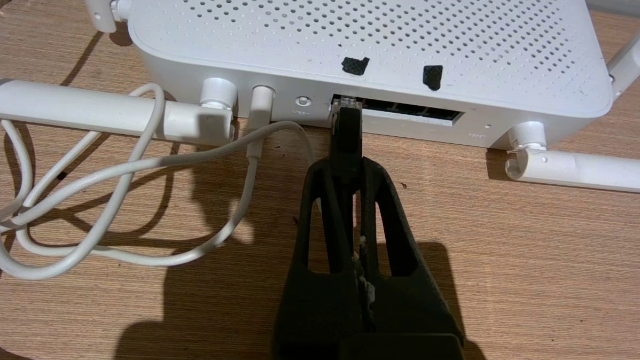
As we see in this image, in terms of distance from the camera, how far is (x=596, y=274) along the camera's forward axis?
6.17 inches

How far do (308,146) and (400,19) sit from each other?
64mm

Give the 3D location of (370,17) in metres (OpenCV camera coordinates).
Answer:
(0.020, -0.066, 0.140)

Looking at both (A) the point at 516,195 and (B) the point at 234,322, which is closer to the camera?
(B) the point at 234,322

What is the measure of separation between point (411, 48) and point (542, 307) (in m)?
0.122

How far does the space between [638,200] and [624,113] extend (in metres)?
0.053

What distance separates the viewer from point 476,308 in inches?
5.60

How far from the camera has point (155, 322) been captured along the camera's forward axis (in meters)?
0.120

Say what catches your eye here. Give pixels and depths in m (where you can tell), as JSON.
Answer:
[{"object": "black ethernet cable", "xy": [345, 134]}, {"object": "white router", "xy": [368, 36], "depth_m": 0.136}]

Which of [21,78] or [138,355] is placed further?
[21,78]

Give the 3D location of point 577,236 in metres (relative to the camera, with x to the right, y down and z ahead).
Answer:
(0.122, 0.027, 0.163)

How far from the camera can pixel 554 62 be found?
14.6 cm

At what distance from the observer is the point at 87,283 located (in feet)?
0.402

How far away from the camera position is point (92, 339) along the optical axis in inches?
4.59

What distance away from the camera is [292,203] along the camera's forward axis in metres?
0.143

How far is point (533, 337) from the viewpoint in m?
0.141

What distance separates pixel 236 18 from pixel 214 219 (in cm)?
7.8
